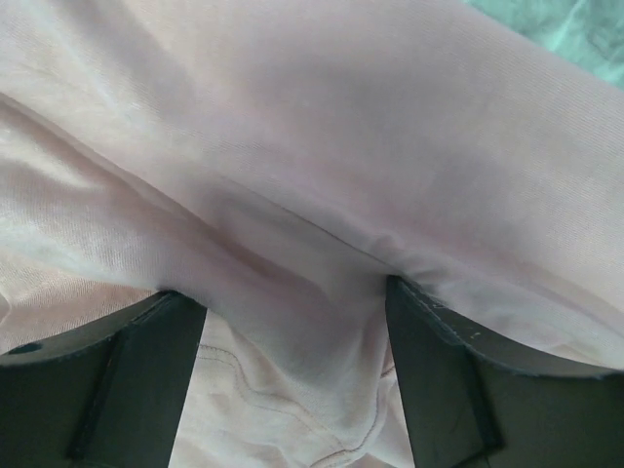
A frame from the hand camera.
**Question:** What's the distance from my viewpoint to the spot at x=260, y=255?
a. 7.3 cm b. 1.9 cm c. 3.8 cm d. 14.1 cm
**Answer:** d

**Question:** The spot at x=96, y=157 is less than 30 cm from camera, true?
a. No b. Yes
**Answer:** b

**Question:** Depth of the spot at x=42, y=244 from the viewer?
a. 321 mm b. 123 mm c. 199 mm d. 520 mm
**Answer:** b

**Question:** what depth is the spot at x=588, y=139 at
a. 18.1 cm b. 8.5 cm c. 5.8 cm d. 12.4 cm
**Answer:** d

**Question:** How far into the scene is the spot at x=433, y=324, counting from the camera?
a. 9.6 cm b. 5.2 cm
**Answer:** a

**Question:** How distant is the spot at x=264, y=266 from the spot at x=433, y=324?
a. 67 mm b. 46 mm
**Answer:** a

